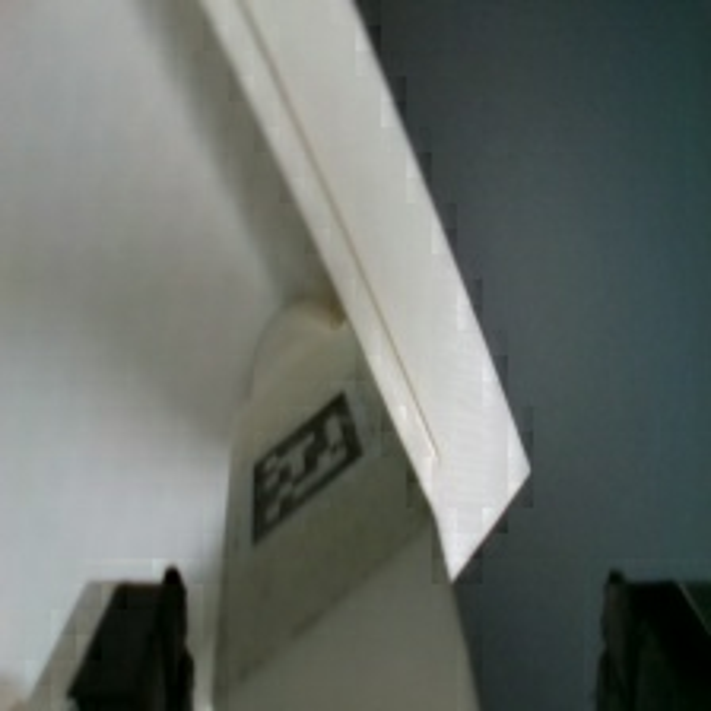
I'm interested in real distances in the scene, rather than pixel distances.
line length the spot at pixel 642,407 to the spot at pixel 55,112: 20 cm
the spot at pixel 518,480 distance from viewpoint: 15 cm
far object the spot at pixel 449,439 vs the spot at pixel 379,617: The spot at pixel 449,439
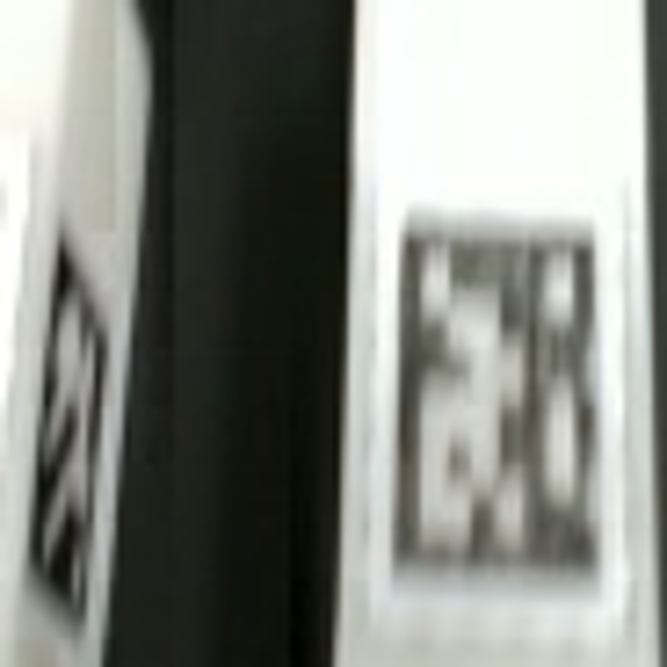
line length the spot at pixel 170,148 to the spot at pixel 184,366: 2 cm
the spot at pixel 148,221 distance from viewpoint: 16 cm
